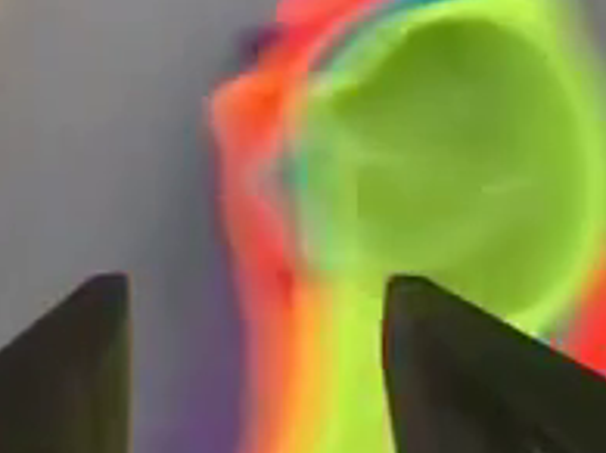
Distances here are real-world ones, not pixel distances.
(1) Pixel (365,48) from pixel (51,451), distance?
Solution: About 151 mm.
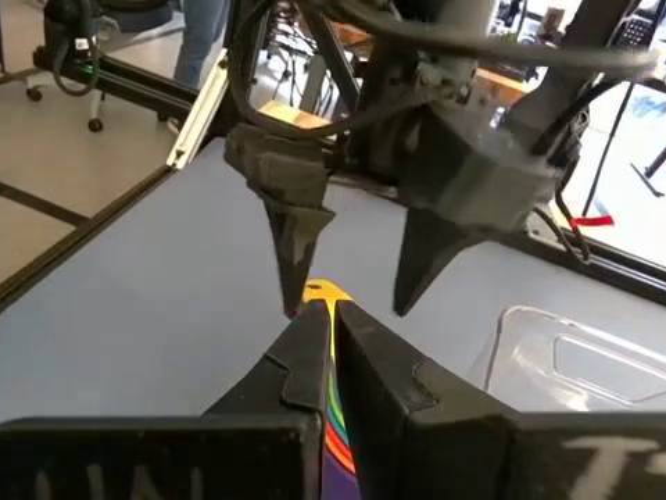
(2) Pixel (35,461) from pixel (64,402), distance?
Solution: About 244 mm.
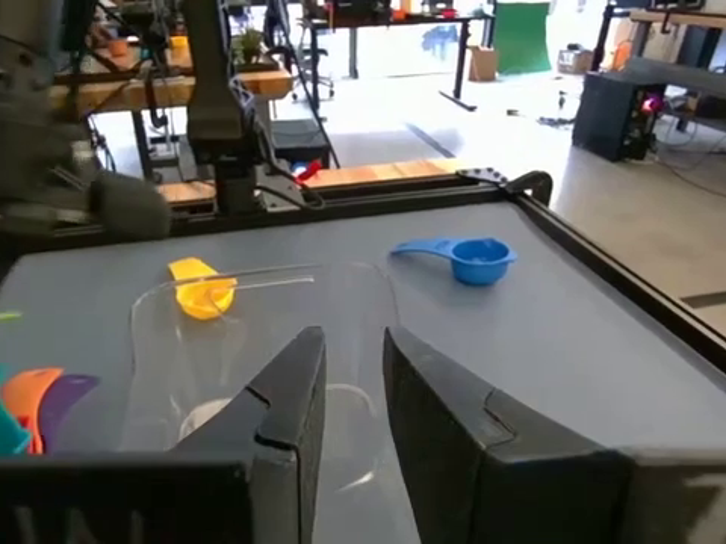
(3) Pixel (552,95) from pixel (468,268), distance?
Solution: About 4324 mm.
